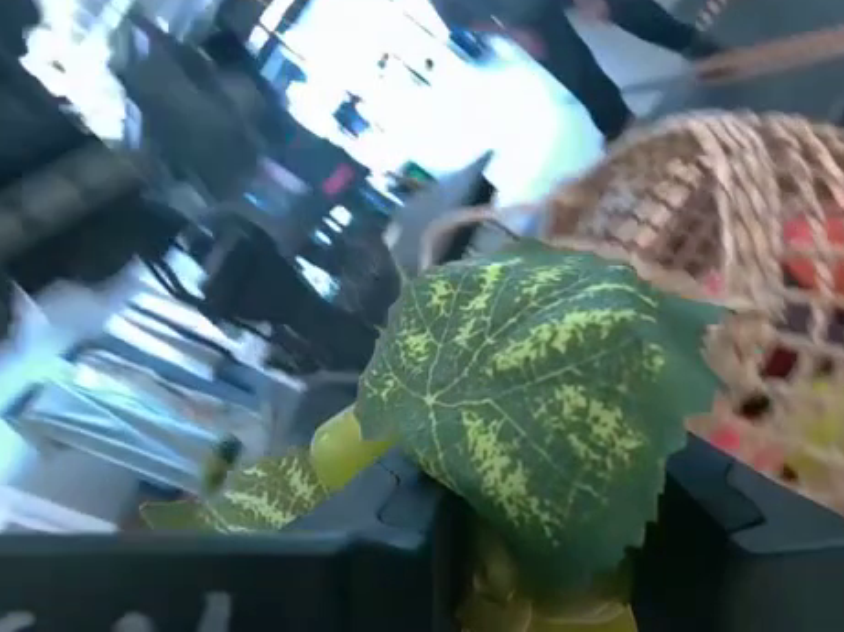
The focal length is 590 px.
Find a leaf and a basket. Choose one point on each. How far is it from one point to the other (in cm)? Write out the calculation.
Leaf: at (537, 378), depth ≈ 7.2 cm
Basket: at (760, 211), depth ≈ 30.3 cm
Difference across the image ≈ 14.7 cm
Depth difference = 30.3 - 7.2 = 23.1 cm
Straight-line distance = sqrt(difference across the image^2 + depth difference^2) = sqrt(14.7^2 + 23.1^2) = 27.4 cm
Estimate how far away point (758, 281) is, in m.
0.291
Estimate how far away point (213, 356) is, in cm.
485.2
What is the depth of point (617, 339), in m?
0.069
